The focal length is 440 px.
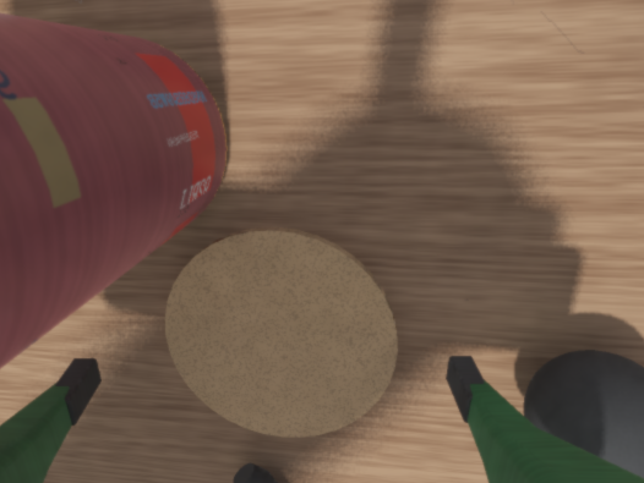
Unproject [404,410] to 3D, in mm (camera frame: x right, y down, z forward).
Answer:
(32, 66, 176)

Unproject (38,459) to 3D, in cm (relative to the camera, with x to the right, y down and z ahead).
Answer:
(-6.8, 5.2, 10.5)

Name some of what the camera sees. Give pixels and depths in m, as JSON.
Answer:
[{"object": "coaster", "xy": [282, 331], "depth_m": 0.165}, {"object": "ball", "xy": [612, 413], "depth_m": 0.125}, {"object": "can", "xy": [41, 180], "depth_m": 0.064}]

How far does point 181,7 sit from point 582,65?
120 mm

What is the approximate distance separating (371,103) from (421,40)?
23 mm

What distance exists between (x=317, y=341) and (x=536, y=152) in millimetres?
97

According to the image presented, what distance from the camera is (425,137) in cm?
14.0

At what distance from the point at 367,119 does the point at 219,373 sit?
11.2 cm

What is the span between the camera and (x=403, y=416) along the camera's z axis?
0.177 meters

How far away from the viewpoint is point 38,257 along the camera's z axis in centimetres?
6.4

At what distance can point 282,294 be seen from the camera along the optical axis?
160mm

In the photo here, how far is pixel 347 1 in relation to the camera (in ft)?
0.422

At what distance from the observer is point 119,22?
0.138m

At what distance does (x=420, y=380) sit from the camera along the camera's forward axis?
0.559ft

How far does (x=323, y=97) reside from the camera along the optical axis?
13.9 cm
